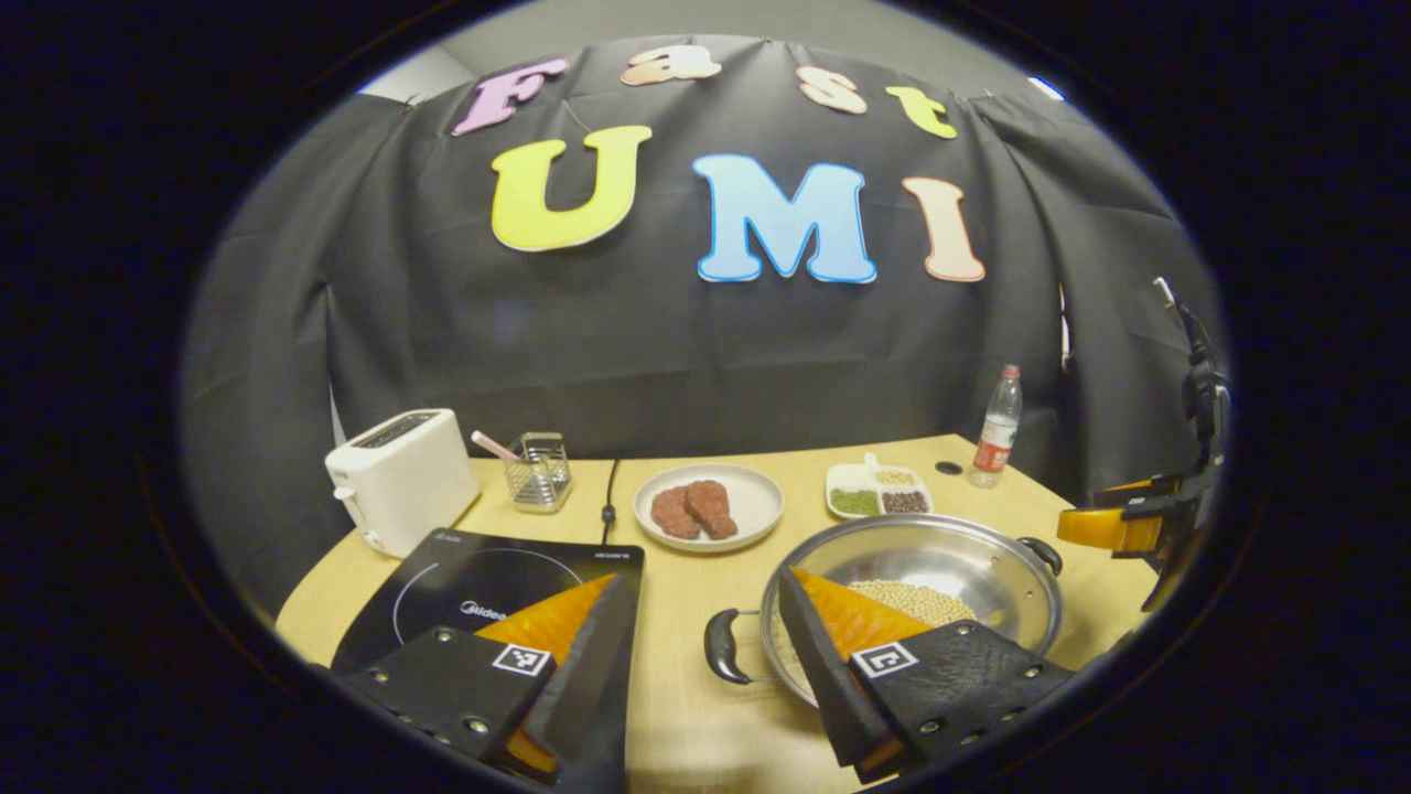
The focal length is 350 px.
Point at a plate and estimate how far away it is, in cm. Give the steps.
Position in the image: (756, 494)
Opposite edges: (634, 508), (783, 508)
Apparent size = 783 - 634 = 149 px
Real size ≈ 21.7 cm
Distance from the camera = focal length × real size / apparent size = 350 × 21.7 / 149 = 51.0 cm
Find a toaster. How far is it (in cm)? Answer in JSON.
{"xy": [428, 478], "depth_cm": 38.1}
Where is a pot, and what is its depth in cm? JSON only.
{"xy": [943, 553], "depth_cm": 29.0}
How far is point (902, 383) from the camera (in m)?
0.698
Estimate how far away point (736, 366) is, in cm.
66.8
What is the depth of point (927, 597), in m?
0.256
